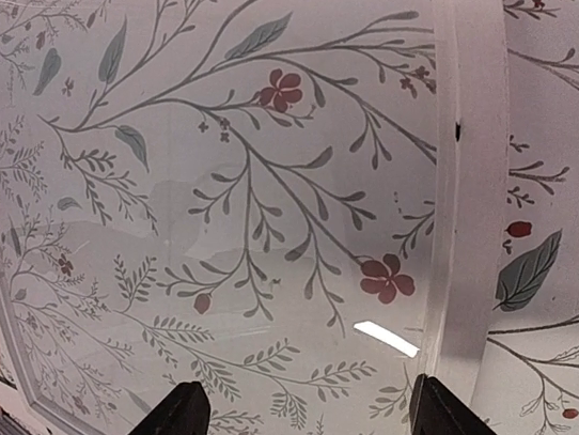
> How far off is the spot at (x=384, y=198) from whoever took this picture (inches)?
Approx. 4.6 in
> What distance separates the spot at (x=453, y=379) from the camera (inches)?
Approx. 4.5 in
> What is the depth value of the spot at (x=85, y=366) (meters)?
Approx. 0.204 m
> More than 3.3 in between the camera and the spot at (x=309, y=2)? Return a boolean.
True
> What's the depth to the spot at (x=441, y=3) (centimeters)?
Approx. 9.8 cm
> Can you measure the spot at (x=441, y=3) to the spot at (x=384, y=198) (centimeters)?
Approx. 6.9 cm
